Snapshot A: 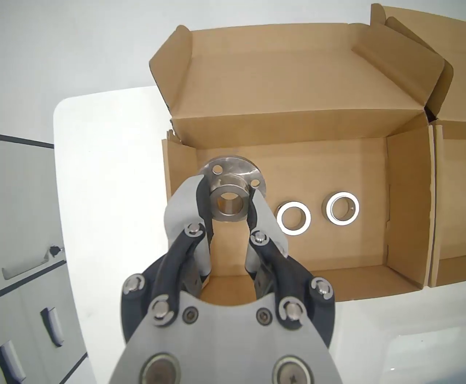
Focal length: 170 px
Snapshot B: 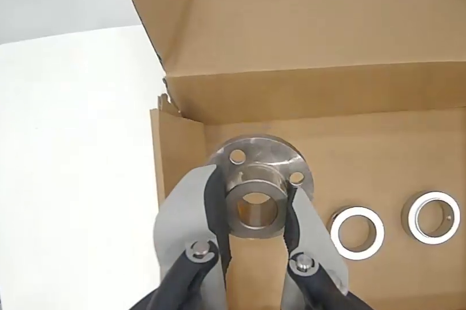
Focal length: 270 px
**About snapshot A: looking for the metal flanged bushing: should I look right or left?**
Right.

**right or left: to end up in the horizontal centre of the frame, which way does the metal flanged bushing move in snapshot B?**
Left.

